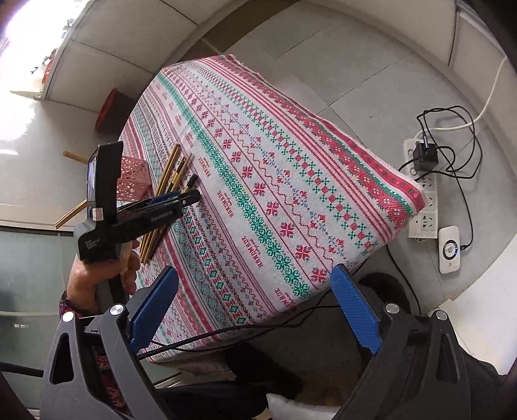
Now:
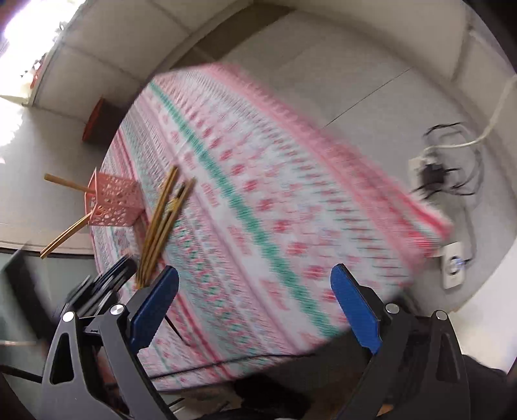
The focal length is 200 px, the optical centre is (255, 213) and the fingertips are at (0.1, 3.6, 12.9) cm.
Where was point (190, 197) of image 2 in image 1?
[189, 170]
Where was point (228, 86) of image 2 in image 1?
[224, 74]
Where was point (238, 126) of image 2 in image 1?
[231, 108]
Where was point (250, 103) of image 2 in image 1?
[241, 88]
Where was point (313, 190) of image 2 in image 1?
[295, 163]
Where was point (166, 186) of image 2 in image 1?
[169, 163]
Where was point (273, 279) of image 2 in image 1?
[259, 244]
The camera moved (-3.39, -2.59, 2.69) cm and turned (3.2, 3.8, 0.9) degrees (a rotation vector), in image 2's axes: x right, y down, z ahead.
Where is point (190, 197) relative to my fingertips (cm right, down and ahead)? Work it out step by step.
In image 1: (189, 170)
Lens distortion: too large to triangulate
Estimated depth ≈ 26.2 cm
Right of the camera ≈ -8.8 cm
Down from the camera ≈ -2.2 cm
Offset = (right, down, depth) - fingertips = (-8.8, -2.2, 26.2) - (0.1, 3.6, 12.9) = (-8.9, -5.8, 13.3) cm
Between the fingers? no
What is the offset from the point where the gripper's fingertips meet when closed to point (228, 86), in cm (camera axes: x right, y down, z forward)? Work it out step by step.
In image 1: (224, 74)
Lens distortion: too large to triangulate
Estimated depth ≈ 26.0 cm
Right of the camera ≈ -4.1 cm
Down from the camera ≈ -19.5 cm
Offset = (right, down, depth) - fingertips = (-4.1, -19.5, 26.0) - (0.1, 3.6, 12.9) = (-4.2, -23.1, 13.1) cm
Between the fingers? no
